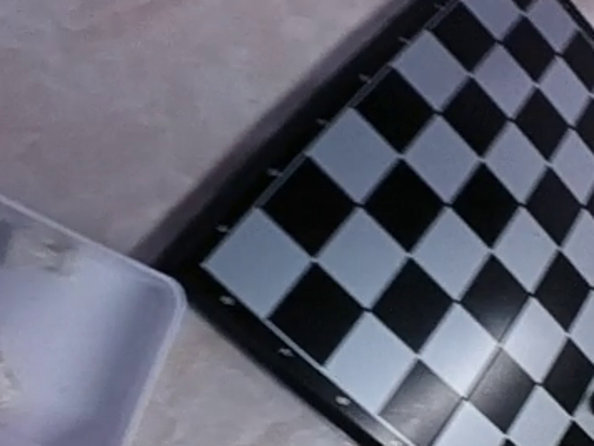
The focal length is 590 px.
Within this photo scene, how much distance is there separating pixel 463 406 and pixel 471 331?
35mm

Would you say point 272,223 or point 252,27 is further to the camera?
point 252,27

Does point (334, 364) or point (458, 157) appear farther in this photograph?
point (458, 157)

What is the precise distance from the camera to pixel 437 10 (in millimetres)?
282

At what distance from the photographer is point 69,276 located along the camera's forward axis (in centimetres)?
22.2

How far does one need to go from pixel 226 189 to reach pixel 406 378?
4.35 inches

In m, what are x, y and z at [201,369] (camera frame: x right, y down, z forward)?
(-0.040, 0.060, 0.236)

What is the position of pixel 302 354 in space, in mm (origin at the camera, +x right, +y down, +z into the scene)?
(2, 53, 234)

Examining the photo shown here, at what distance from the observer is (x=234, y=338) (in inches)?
8.99

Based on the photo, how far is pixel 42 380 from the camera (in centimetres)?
21.4

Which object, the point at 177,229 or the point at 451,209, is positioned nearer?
the point at 177,229

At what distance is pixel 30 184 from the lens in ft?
0.743

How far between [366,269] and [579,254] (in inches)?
4.94

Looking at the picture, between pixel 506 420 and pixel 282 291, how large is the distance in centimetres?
12.6

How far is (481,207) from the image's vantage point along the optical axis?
271 mm

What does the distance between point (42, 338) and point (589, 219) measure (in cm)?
27.5

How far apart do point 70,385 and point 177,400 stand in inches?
1.74

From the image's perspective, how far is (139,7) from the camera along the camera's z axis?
252 mm

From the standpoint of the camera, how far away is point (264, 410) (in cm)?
24.1

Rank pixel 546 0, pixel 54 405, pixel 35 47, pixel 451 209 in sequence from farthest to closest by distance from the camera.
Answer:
1. pixel 546 0
2. pixel 451 209
3. pixel 35 47
4. pixel 54 405

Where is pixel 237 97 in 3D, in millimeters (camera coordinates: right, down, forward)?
(-27, -56, 259)

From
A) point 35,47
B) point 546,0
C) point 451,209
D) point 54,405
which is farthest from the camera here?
point 546,0

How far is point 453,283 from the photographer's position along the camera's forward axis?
0.851ft
